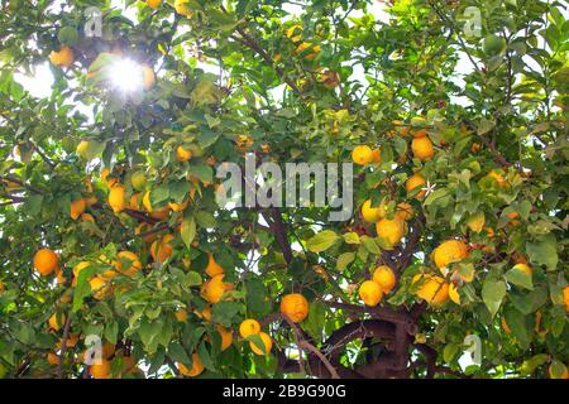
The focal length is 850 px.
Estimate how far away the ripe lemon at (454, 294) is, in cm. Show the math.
Opposite edges: (452, 282), (456, 303)
Actual span ≈ 5.7 cm
Apparent span = sqrt((456 - 452)^2 + (303 - 282)^2) = 21 px
Depth = focal length * actual span / apparent span = 850 * 5.7 / 21 = 230.7 cm
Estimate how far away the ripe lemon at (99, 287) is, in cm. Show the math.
Opposite edges: (99, 275), (99, 299)
Actual span ≈ 6.8 cm
Apparent span = 299 - 275 = 24 px
Depth = focal length * actual span / apparent span = 850 * 6.8 / 24 = 240.8 cm
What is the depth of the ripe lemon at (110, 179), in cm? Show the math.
Opposite edges: (101, 169), (115, 185)
Actual span ≈ 6.6 cm
Apparent span = sqrt((115 - 101)^2 + (185 - 169)^2) = 21 px
Depth = focal length * actual span / apparent span = 850 * 6.6 / 21 = 267.1 cm
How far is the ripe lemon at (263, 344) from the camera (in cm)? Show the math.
Opposite edges: (252, 351), (270, 336)
Actual span ≈ 6.5 cm
Apparent span = sqrt((270 - 252)^2 + (351 - 336)^2) = 23 px
Depth = focal length * actual span / apparent span = 850 * 6.5 / 23 = 240.2 cm
